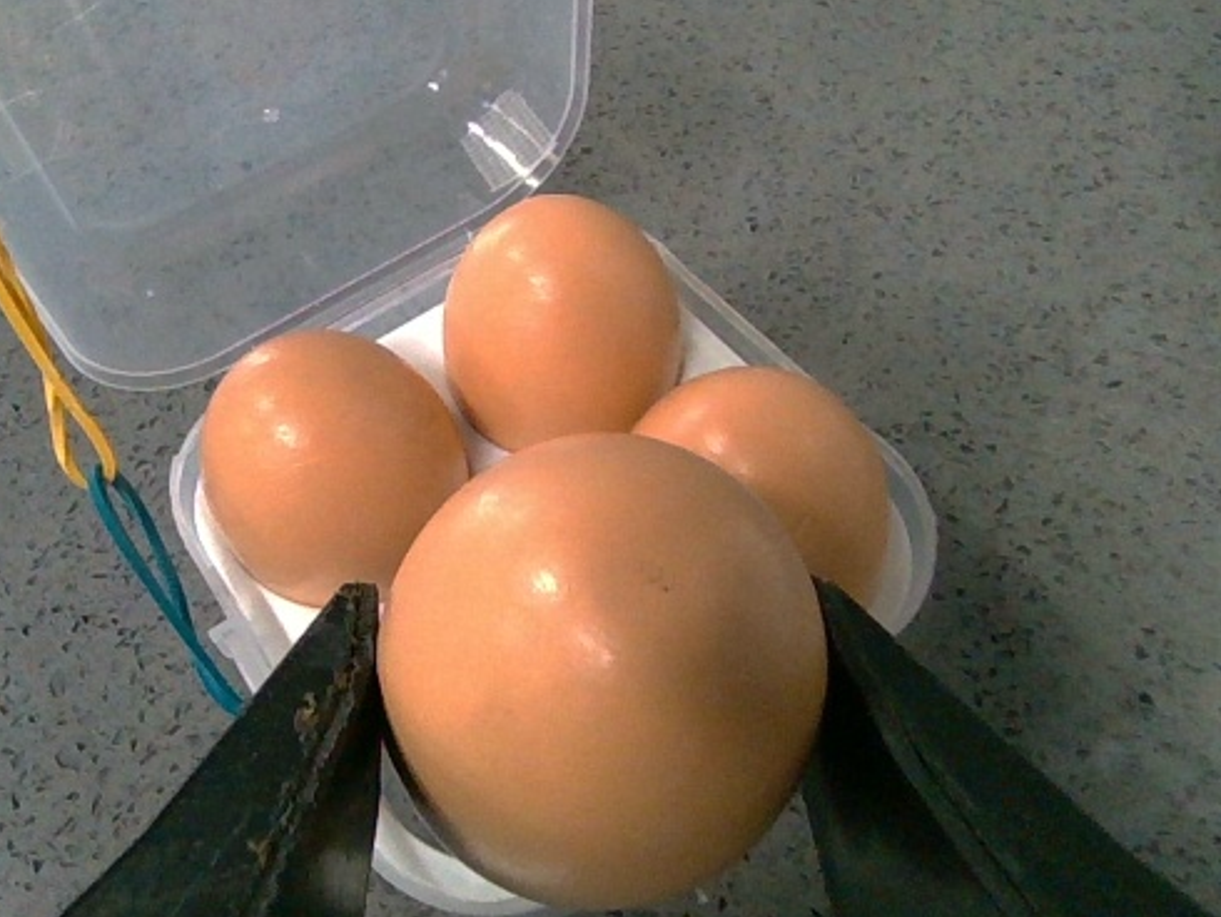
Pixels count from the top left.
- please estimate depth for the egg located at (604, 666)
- around 76 millimeters
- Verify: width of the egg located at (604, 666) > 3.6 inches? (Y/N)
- N
